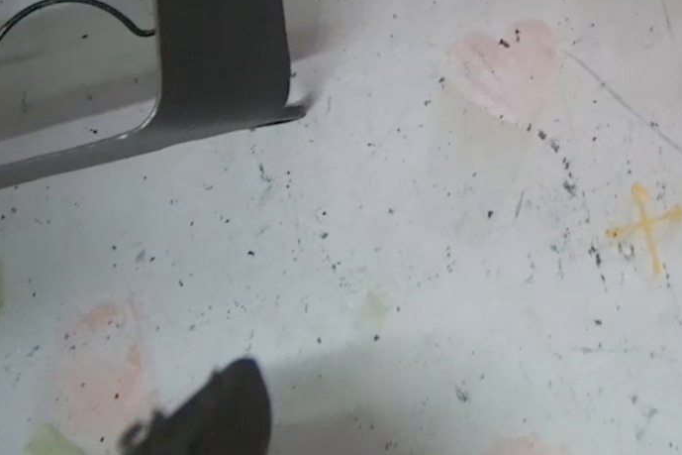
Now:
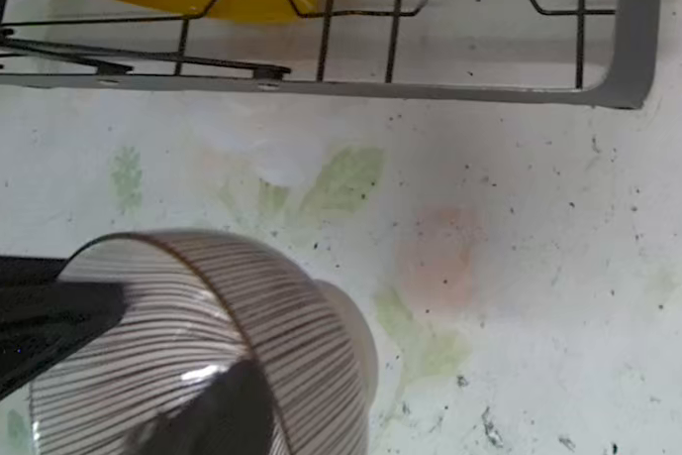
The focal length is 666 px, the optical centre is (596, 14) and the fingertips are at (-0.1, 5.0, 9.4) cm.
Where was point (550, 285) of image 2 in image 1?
[245, 356]
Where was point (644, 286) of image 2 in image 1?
[353, 321]
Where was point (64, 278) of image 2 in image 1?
out of view
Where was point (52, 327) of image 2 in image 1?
out of view
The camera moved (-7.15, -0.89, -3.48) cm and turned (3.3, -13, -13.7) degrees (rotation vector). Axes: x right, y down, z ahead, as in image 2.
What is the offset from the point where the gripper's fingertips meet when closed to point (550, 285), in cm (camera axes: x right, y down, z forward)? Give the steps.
Same point in image 1: (245, 356)
Lens distortion: small
Corrected for the turn = (245, 356) rotated by (-3.3, 13, 13.7) degrees = (345, 299)
Shift in x = 345 - 550 = -205 px
Pixels from centre = 345 - 596 = -251 px
Depth = (focal length · move right - pixels from centre · move ahead) / shift = (666 · (-7.15) - (-251) · (-3.48)) / (-205) = (-4761.9 - 873.48) / (-205) = -5635.38 / (-205) = 27.5 cm
Right of the camera ≈ -1.9 cm
Down from the camera ≈ 10.4 cm
From the fingertips = (right, down, depth) - fingertips = (-1.9, 10.4, 27.5) - (-0.1, 5.0, 9.4) = (-1.8, 5.4, 18.1) cm
Between the fingers? no
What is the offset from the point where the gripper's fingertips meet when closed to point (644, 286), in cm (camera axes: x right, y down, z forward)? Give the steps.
Same point in image 1: (353, 321)
Lens distortion: small
Corrected for the turn = (353, 321) rotated by (-3.3, 13, 13.7) degrees = (442, 300)
Shift in x = 442 - 644 = -202 px
Pixels from centre = 442 - 596 = -154 px
Depth = (focal length · move right - pixels from centre · move ahead) / shift = (666 · (-7.15) - (-154) · (-3.48)) / (-202) = (-4761.9 - 535.92) / (-202) = -5297.82 / (-202) = 26.2 cm
Right of the camera ≈ 1.9 cm
Down from the camera ≈ 10.0 cm
From the fingertips = (right, down, depth) - fingertips = (1.9, 10.0, 26.2) - (-0.1, 5.0, 9.4) = (2.0, 5.0, 16.8) cm
Between the fingers? no
